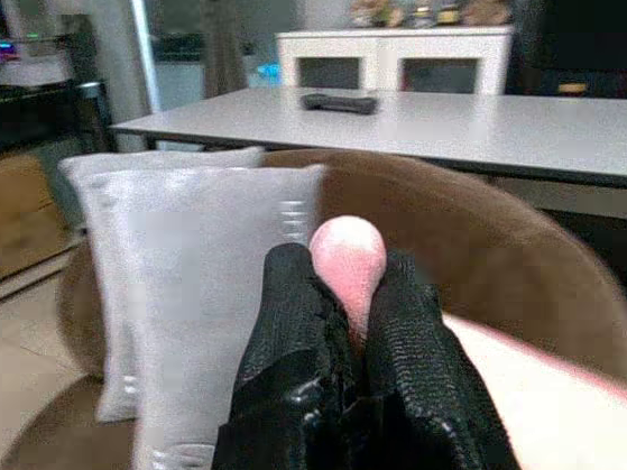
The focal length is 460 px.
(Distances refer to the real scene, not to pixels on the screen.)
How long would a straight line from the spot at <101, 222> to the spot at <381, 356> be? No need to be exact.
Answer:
Straight line: 26 inches.
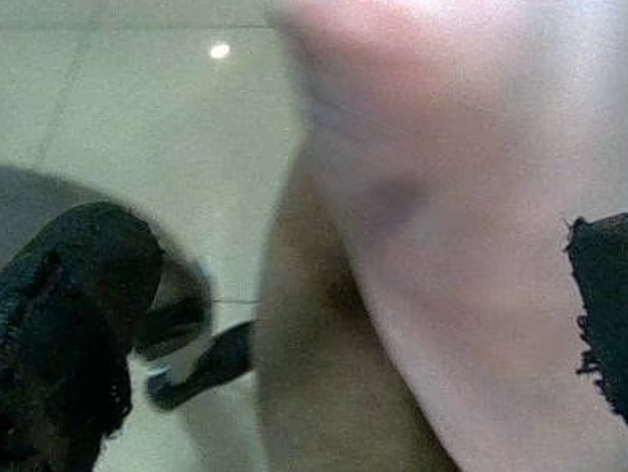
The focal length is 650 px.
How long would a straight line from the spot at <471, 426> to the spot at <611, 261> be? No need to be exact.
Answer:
Straight line: 8 inches.
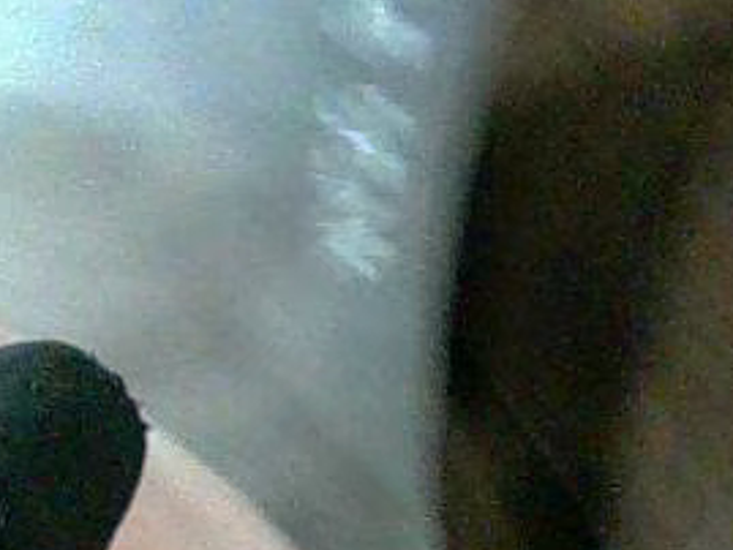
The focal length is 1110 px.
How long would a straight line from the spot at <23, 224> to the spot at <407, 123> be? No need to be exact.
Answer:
Straight line: 5 inches.
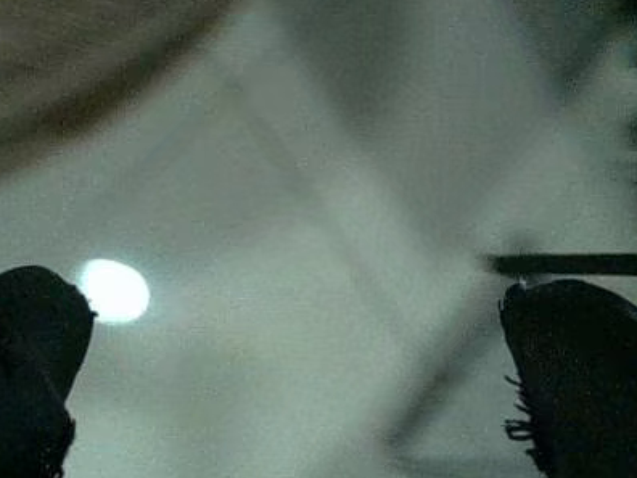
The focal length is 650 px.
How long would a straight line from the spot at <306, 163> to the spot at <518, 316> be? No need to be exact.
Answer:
Straight line: 29 inches.
